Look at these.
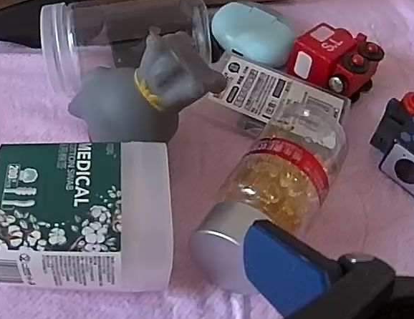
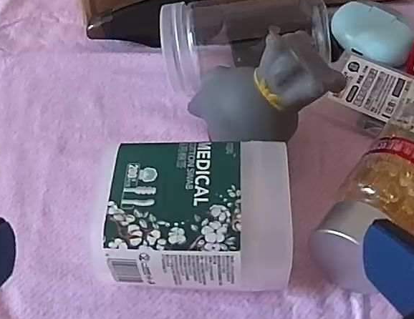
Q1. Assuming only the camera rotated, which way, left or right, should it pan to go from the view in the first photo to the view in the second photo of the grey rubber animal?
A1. left

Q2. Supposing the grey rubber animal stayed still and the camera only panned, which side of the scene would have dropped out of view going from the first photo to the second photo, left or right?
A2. right

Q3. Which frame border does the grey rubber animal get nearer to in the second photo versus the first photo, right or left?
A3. right

